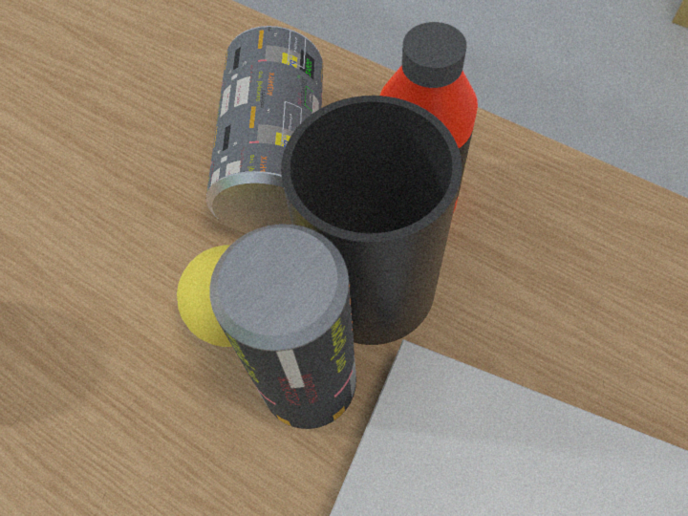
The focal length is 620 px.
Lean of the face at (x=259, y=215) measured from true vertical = 0°
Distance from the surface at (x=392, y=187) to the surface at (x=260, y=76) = 4.3 inches
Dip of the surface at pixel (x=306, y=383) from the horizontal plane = 90°
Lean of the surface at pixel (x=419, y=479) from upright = 90°
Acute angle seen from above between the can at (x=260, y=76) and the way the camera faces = 5°
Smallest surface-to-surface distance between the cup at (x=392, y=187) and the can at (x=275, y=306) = 0.2 inches
